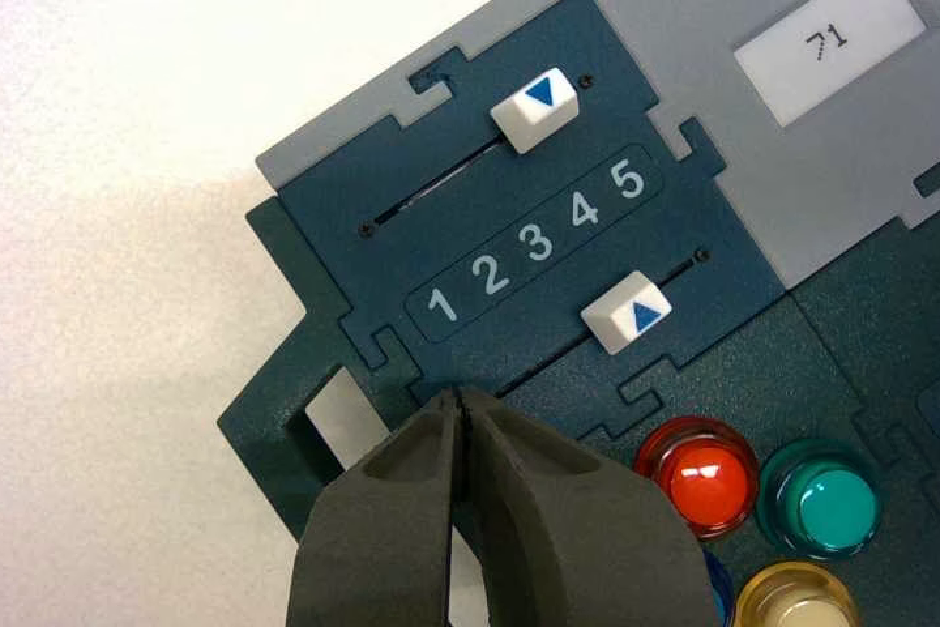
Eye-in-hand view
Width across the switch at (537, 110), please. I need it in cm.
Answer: The switch at (537, 110): about 1.3 centimeters.
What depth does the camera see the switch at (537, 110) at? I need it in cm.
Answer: Estimated at 12.9 centimeters.
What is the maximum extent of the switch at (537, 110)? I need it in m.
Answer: close to 0.018 meters
